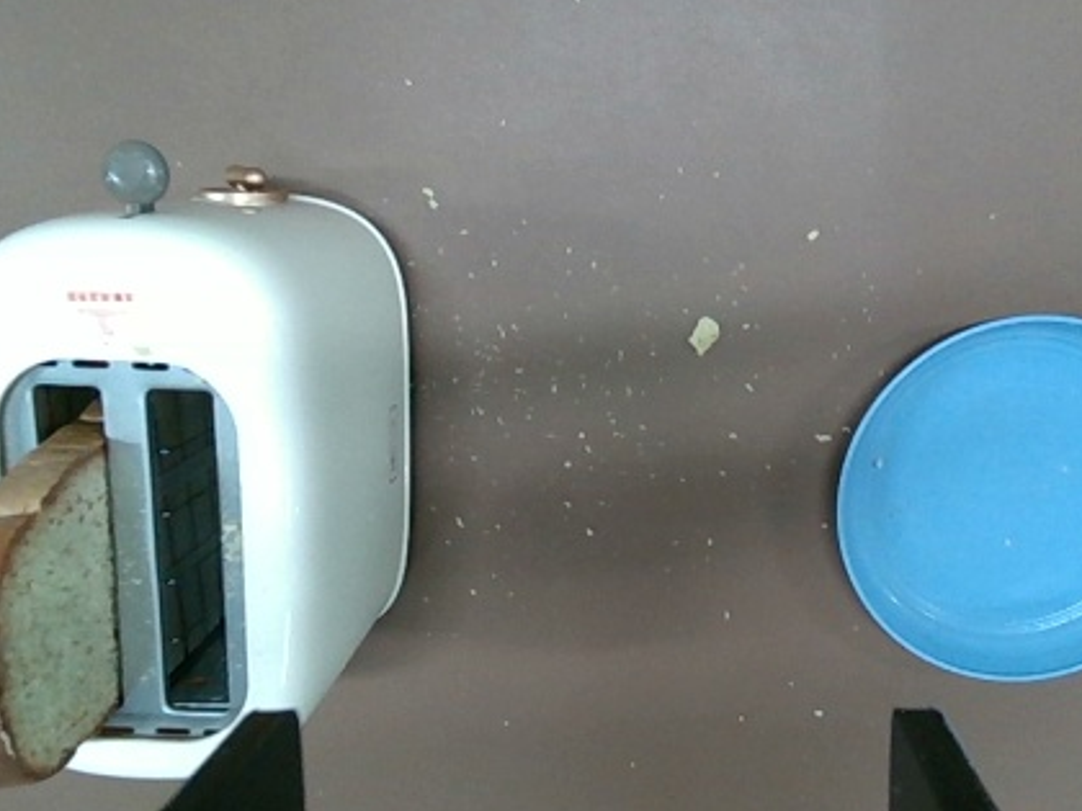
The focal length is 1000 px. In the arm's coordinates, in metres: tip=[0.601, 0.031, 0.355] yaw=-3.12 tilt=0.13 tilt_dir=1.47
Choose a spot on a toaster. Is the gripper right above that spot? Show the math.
Toaster: pixel (307, 420)
Going straight down, the gripper lands at: (652, 325)
Offset right in the picture: about -0.127 m
Offset up in the picture: about -0.007 m
Picture right, in the arm's axes = (cos(yaw), sin(yaw)) = (cos(-3.12), sin(-3.12)) = (-1.000, -0.022)
Picture up, in the arm's axes = (-sin(yaw), cos(yaw)) = (0.022, -1.000)
Move = offset right * picture right + offset up * picture up = -0.127 * (-1.000, -0.022) + (-0.007) * (0.022, -1.000) = (0.127, 0.010) m
Target = tip + move = (0.601, 0.031) + (0.127, 0.010) = (0.728, 0.041) m
Distance to move = sqrt(0.127^2 + 0.010^2) = 0.127 m
Lined up (within 0.02 m)? 0.127 >= 0.02, so no
